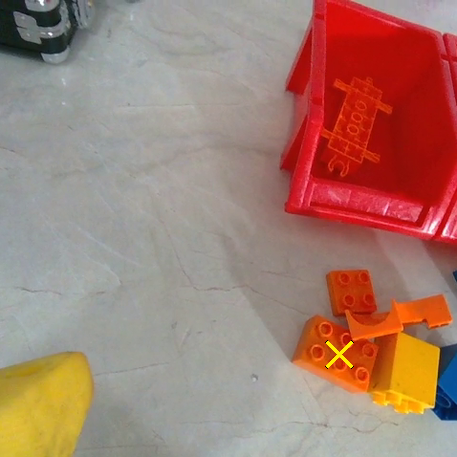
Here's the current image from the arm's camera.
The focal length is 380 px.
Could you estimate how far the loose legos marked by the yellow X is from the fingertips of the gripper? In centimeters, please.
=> 15.9 cm
